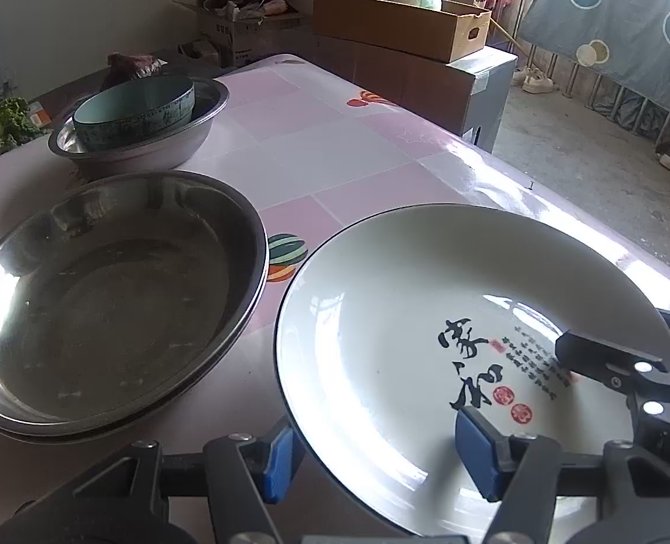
is pixel (571, 85) further away than 900mm from cam
Write 1 for yes and 0 for no.
1
Based on this photo, what's the distance between pixel (514, 307) and the white plate at (437, 336)?
45mm or so.
What is the depth separation between pixel (299, 520) and the white plate at (437, 336), the farther of the two?
Roughly 27mm farther from the camera.
Quick check: how far is pixel (234, 227) from the steel basin at (156, 146)?
That's roughly 128mm.
